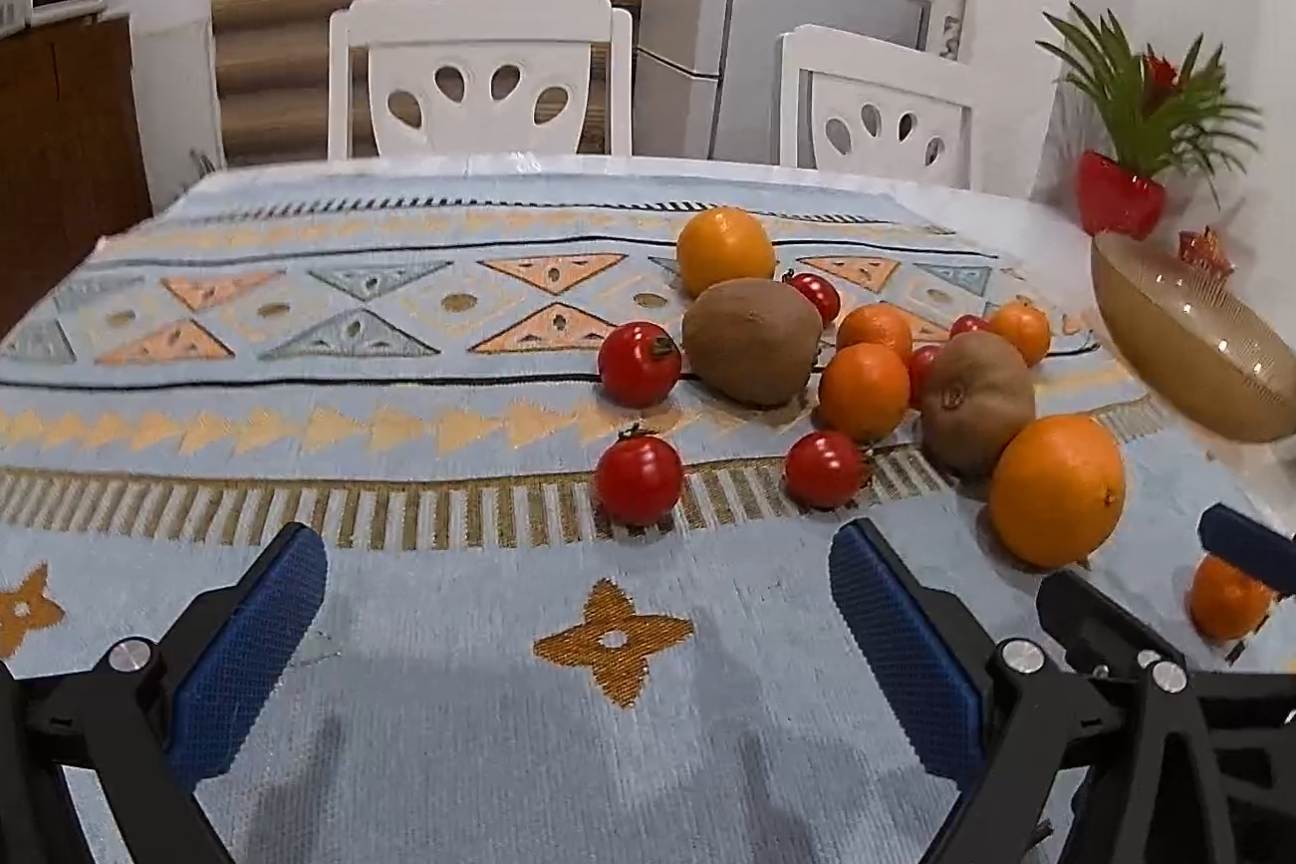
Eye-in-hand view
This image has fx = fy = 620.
what is distance of the fruit @ (724,240) to the camera
Round it. Answer: About 0.31 m.
Looking at the picture, what's the actual width of the round red tomato @ (636,488)? Round it. Answer: Something like 0.03 m.
